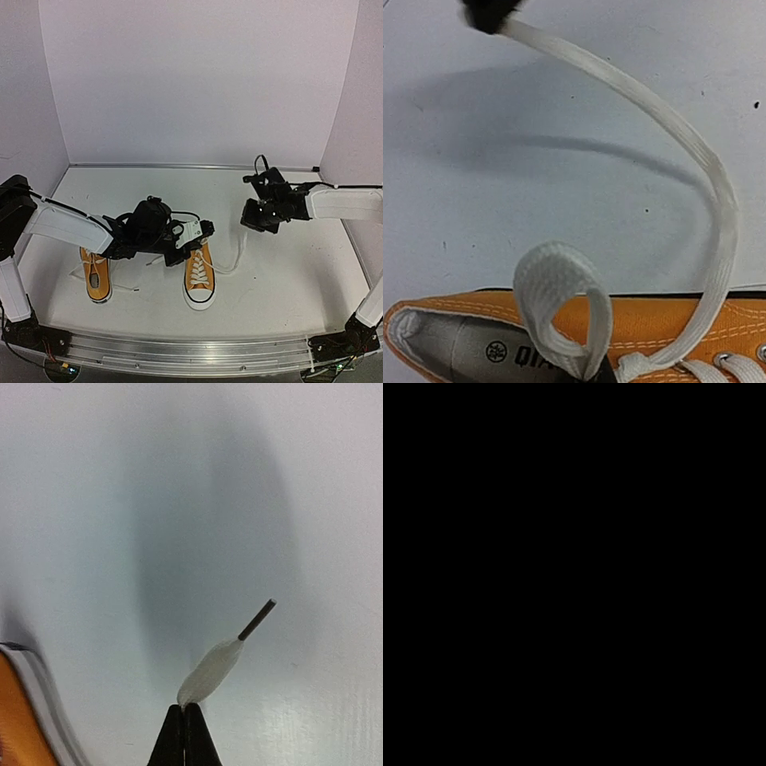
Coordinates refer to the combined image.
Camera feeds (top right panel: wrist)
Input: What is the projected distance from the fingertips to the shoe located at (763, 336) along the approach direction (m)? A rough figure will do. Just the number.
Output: 0.02
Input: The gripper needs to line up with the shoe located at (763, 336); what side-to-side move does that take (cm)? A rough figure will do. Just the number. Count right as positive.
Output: 6
